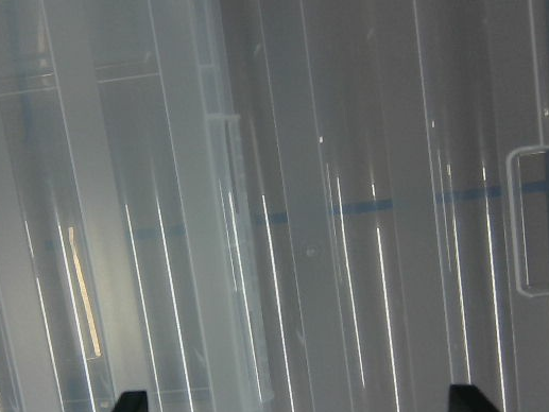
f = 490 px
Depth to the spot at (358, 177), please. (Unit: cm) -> 46.8
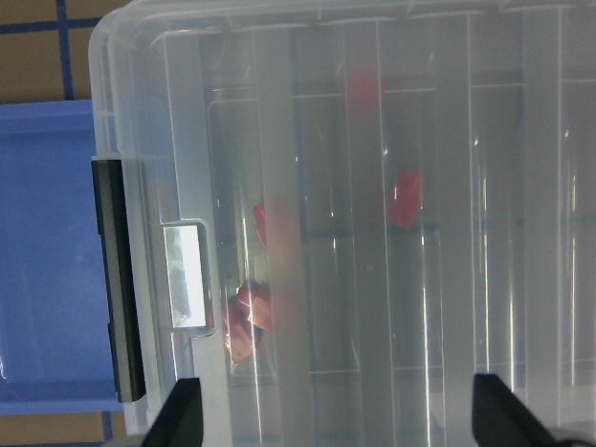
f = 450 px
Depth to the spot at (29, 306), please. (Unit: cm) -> 52.0
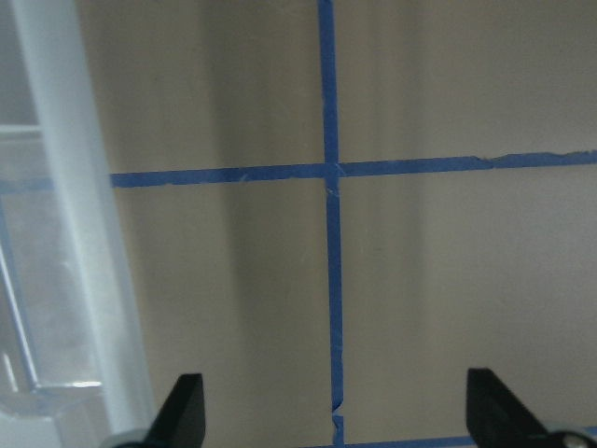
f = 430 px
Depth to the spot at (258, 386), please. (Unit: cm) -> 35.7
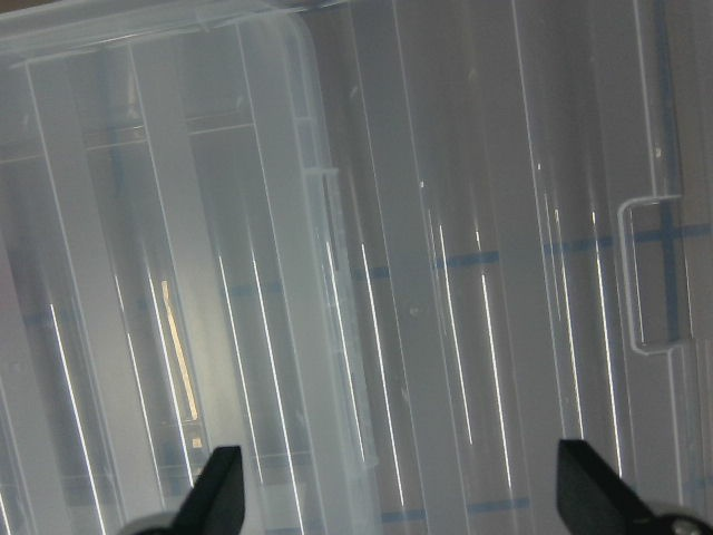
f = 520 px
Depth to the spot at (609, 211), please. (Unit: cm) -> 46.0
